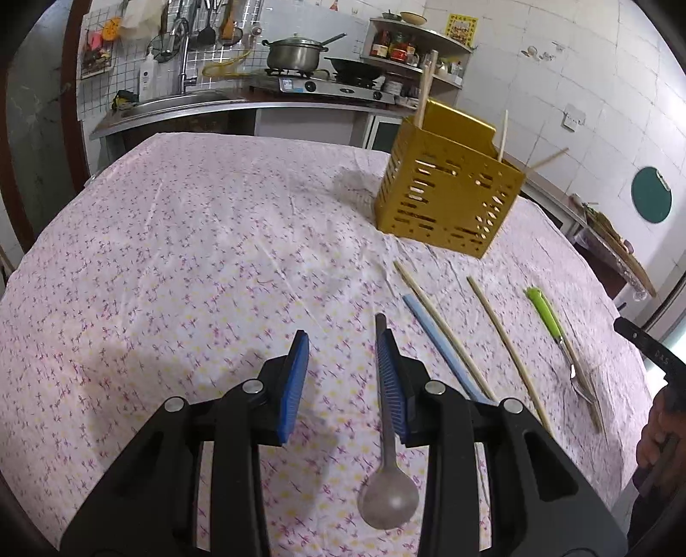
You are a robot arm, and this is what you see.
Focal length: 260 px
viewer distance to the spot at pixel [223, 310] (m) ... 0.18
camera-nearest of the spot at pixel [278, 109] and the spot at pixel [367, 366] ... spot at pixel [367, 366]
farther from viewpoint the spot at pixel [445, 351] vs the spot at pixel [288, 380] ... spot at pixel [445, 351]
the spot at pixel [144, 247] distance to camera (m) ... 0.20
line length the spot at pixel [298, 322] to the spot at pixel [144, 247] (m) ... 0.17
the spot at pixel [298, 322] depth (from camera) (m) ... 0.19
